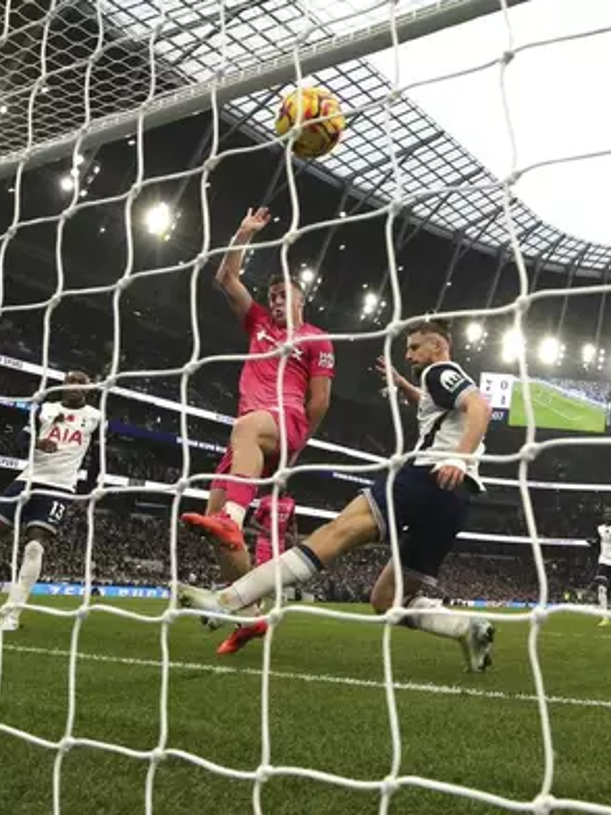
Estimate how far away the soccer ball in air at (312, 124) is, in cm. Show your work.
Opposite edges: (310, 86), (309, 159)
Real span ≈ 27.6 cm
Apparent span = √((310 - 309)² + (159 - 86)²) = 73 px
Focal length ≈ 860 px
Distance from the camera = focal length × real span / apparent span = 860 × 27.6 / 73 = 325.2 cm
